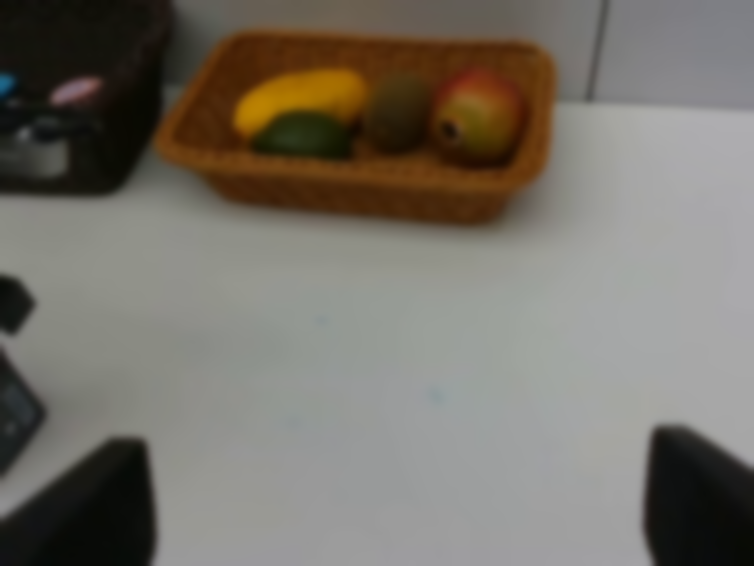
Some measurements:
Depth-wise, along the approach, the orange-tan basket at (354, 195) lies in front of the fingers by 43.3 cm.
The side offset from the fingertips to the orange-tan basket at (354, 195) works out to 1.9 cm left.
